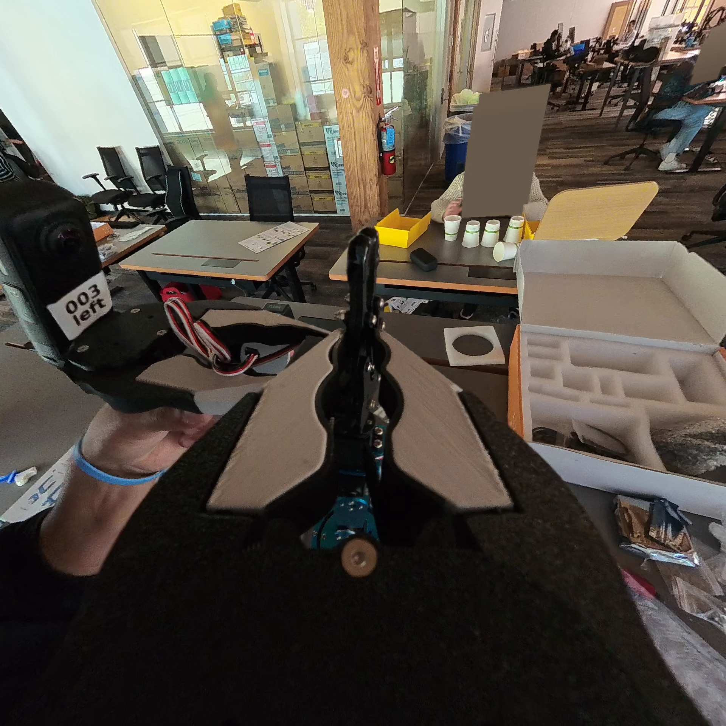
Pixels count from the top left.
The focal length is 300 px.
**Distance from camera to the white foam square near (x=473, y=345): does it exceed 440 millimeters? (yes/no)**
yes

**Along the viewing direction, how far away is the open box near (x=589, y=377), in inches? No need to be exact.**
About 21 inches.

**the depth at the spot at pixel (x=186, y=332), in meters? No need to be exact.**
0.18 meters or so.

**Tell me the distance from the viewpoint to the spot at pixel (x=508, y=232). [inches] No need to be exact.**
Somewhere near 62 inches.

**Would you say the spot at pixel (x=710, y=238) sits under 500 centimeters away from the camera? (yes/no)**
yes

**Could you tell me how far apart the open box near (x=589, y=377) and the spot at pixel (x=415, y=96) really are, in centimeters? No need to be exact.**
461 centimeters

